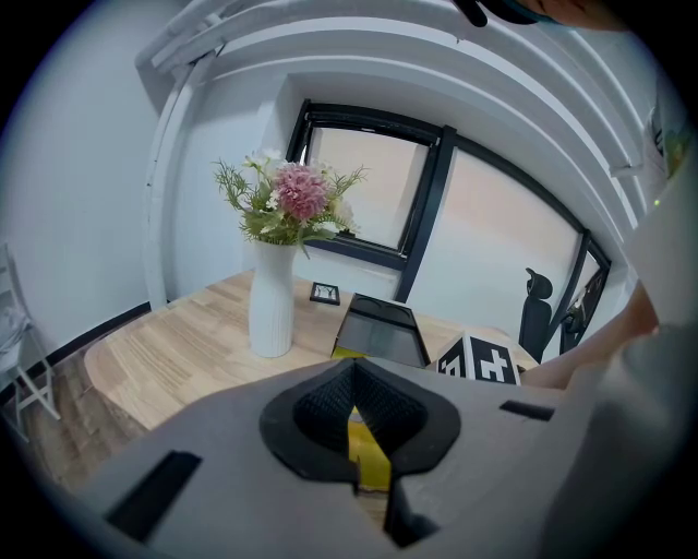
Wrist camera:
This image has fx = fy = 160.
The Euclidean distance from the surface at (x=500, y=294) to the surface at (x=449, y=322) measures seventy-four centimetres.
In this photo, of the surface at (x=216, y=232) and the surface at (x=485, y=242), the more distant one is the surface at (x=485, y=242).
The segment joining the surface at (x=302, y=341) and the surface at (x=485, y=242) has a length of one hundred twenty-four centimetres.
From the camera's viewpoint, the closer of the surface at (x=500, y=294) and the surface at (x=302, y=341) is the surface at (x=302, y=341).
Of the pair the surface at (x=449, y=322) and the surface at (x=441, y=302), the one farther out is the surface at (x=441, y=302).
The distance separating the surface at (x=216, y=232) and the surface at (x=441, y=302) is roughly one hundred fifty centimetres.
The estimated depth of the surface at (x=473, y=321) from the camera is one hundred eight centimetres.
